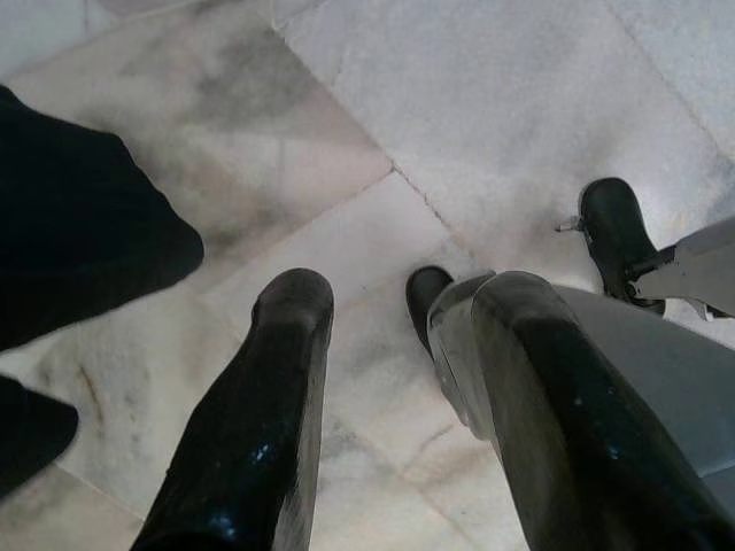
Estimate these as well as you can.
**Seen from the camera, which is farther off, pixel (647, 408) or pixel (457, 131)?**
Ranking pixel (647, 408) and pixel (457, 131) by depth, the farther comes out as pixel (457, 131).

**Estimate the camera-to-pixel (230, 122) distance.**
The camera sees pixel (230, 122) at a depth of 22.8 in.

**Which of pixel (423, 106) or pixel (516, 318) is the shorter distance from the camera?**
Weighing pixel (423, 106) against pixel (516, 318) for camera distance, the nearer is pixel (516, 318).

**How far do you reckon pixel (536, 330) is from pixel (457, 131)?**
Measured in 3D, the distance from pixel (536, 330) to pixel (457, 131) is 21.3 in.

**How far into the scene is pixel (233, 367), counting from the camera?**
Relative to the camera, pixel (233, 367) sits at a depth of 2.6 in.

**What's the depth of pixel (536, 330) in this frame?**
From the lens, pixel (536, 330) is about 2.9 in away.

